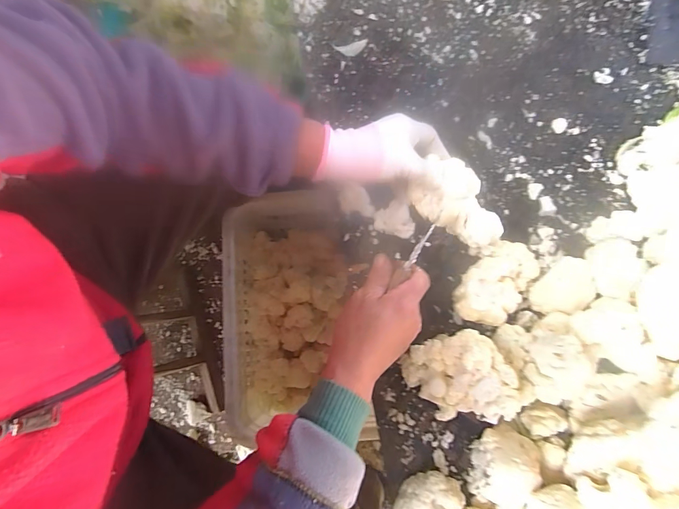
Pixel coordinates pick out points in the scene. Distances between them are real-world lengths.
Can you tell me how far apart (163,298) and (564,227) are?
0.782 metres

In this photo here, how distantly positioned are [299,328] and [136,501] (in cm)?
30.3

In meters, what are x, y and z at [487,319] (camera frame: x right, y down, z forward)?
(0.158, 0.069, 0.391)

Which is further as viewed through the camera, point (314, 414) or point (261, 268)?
point (261, 268)

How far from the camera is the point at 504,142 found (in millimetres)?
487

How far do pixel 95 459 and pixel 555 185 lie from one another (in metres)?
0.530

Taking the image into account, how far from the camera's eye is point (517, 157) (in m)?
0.481

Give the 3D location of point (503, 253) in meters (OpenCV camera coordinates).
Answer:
(0.184, -0.001, 0.412)

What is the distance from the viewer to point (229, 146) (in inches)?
12.92

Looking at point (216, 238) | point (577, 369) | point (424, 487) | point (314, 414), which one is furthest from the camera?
point (216, 238)

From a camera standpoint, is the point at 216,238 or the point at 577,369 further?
the point at 216,238

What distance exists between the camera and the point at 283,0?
28.90 inches

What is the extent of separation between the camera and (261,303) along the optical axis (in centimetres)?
60.3

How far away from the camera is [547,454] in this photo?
37.1cm

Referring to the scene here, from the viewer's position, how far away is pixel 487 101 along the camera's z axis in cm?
50.2

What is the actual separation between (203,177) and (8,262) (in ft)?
0.585

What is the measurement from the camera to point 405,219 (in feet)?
1.415

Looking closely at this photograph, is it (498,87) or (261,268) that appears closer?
(498,87)

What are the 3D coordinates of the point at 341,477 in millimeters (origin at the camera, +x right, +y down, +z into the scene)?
(1, 164, 271)

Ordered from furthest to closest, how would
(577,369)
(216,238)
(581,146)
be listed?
(216,238) > (581,146) > (577,369)

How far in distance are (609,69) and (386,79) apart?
12.08 inches

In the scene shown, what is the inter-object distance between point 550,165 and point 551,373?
271 mm

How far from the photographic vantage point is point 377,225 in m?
0.454
